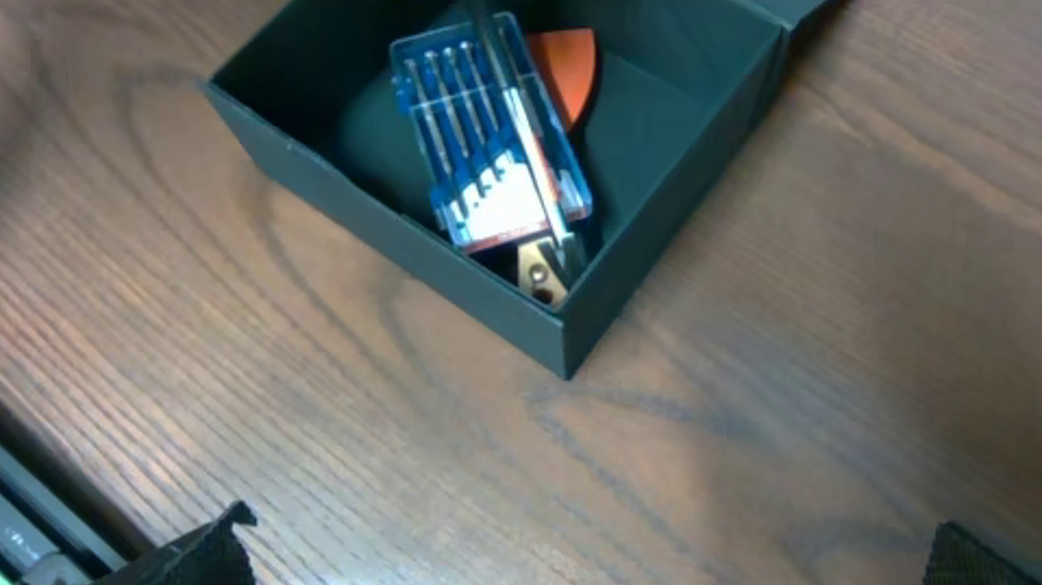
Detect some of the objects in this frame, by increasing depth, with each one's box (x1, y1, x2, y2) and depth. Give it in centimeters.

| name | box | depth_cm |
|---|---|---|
| blue screwdriver bit set | [389, 13, 592, 254] | 34.7 |
| orange plastic pick | [529, 28, 598, 128] | 39.3 |

